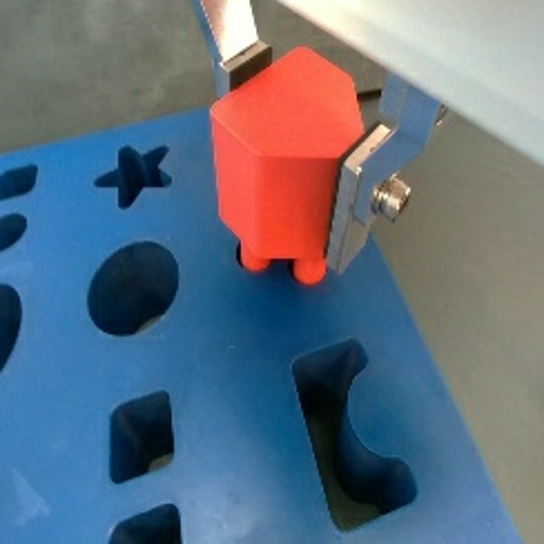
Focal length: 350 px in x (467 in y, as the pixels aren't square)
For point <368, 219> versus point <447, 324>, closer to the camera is point <368, 219>.
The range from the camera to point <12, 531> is 116 millimetres.
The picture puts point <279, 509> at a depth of 118 millimetres.
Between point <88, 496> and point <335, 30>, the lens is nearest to point <335, 30>.
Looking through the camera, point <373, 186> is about 108 millimetres away.
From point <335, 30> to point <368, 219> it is 50 millimetres.
